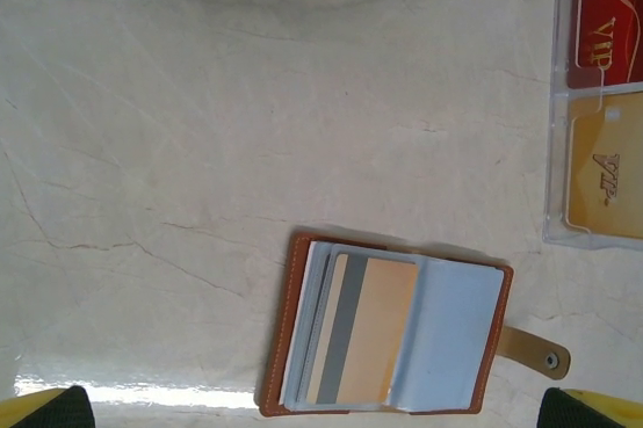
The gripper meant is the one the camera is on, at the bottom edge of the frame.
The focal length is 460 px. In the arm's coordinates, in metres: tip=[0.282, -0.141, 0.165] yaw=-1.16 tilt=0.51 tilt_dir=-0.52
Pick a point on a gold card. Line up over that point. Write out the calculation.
Gold card: at (618, 138)
Where the gripper would land: (190, 271)
Gap right in the image ≈ 0.255 m
Gap up in the image ≈ 0.067 m
Image right, in the arm's axes = (cos(yaw), sin(yaw)) = (cos(-1.16), sin(-1.16)) = (0.399, -0.917)
Image up, in the arm's axes = (-sin(yaw), cos(yaw)) = (0.917, 0.399)
Move = gap right × image right + gap up × image up = 0.255 × (0.399, -0.917) + 0.067 × (0.917, 0.399) = (0.163, -0.207) m
Target = tip + move = (0.282, -0.141) + (0.163, -0.207) = (0.445, -0.348) m
Distance to move = √(0.163² + (-0.207)²) = 0.263 m
Lined up before moving (within 0.02 m)? 0.263 ≥ 0.02, so no
